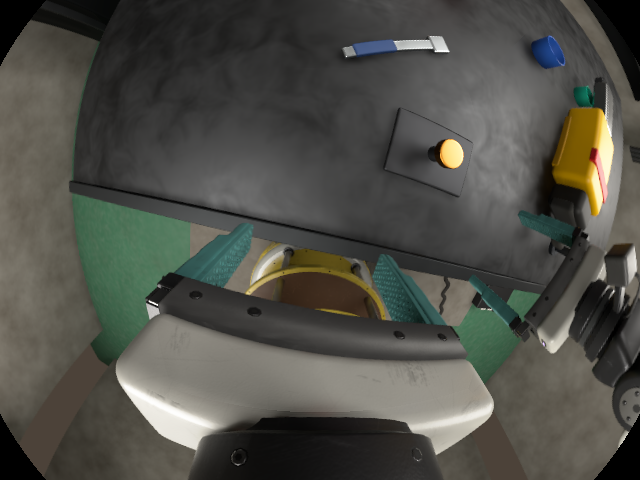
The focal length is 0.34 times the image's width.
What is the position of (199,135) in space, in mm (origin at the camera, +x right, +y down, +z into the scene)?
(-163, -142, 243)

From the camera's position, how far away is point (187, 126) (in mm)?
237

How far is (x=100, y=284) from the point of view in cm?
122.2

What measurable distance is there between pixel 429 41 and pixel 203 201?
0.401m

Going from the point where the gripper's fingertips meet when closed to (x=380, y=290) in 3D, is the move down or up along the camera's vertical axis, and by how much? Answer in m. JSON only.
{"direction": "down", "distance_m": 0.030}

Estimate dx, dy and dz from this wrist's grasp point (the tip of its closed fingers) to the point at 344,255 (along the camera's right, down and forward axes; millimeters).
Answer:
(37, 11, 109)

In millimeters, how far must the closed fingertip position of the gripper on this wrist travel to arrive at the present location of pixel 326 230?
112

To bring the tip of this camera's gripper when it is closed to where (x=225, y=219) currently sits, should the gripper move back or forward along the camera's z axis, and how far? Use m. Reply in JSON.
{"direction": "forward", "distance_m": 0.088}

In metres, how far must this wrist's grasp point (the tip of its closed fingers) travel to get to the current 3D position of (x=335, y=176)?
0.127

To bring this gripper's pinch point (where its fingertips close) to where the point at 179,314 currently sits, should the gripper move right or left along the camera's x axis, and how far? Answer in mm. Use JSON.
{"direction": "left", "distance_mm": 38}

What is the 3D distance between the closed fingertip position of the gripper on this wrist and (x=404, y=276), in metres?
0.076

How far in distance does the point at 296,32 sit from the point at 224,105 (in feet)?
0.463

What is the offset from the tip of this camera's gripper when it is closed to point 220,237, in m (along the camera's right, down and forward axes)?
(-0.062, -0.012, -0.051)

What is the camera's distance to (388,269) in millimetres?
163

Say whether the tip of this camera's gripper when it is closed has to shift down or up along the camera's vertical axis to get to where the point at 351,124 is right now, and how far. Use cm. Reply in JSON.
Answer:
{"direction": "up", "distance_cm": 15.5}

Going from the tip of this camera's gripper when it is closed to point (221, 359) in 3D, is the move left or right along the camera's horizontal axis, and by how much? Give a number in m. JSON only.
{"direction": "left", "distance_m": 0.020}

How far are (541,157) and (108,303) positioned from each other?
270.9 cm

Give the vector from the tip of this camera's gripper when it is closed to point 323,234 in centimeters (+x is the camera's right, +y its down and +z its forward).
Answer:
(0.8, -1.7, 10.0)

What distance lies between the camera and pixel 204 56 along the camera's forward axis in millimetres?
201

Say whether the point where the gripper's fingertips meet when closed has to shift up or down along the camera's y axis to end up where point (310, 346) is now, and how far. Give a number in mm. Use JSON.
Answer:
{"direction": "down", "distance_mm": 20}
